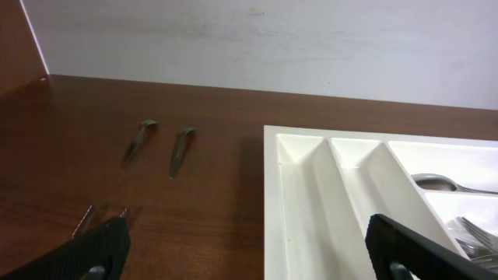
With the gripper as reference, the fork @ (486, 238) sits to the right.
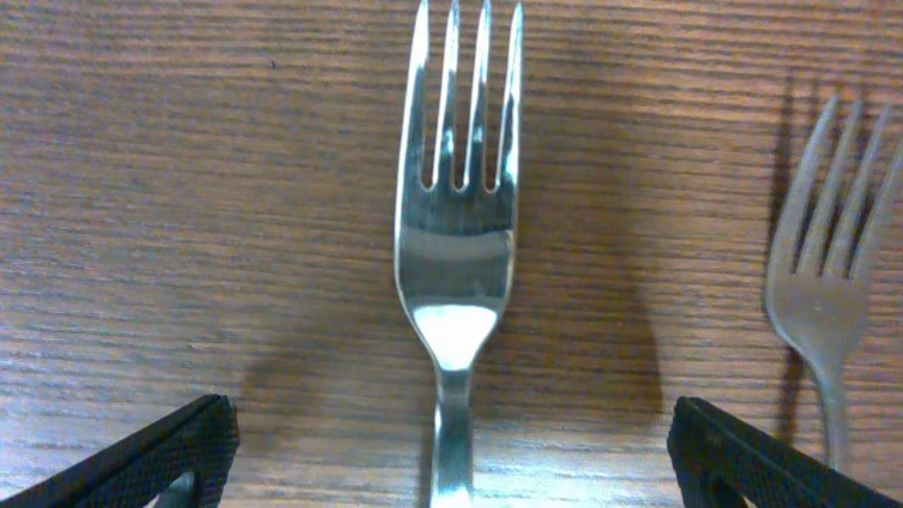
With the gripper as reference, the fork @ (816, 281) sits to the right.
